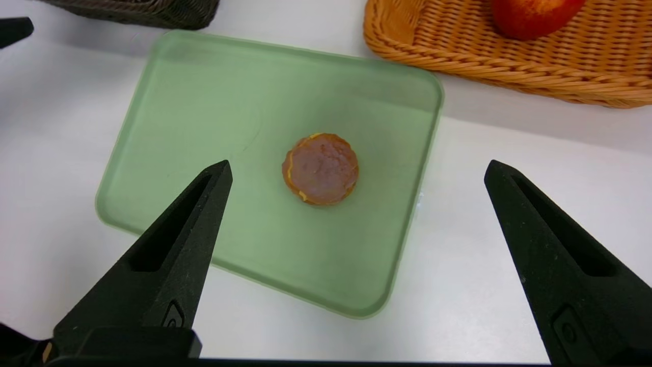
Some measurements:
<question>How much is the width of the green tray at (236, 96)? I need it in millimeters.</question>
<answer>About 274 millimeters.</answer>
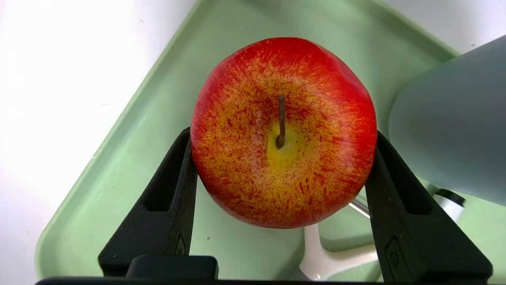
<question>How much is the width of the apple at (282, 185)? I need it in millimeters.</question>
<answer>About 67 millimeters.</answer>
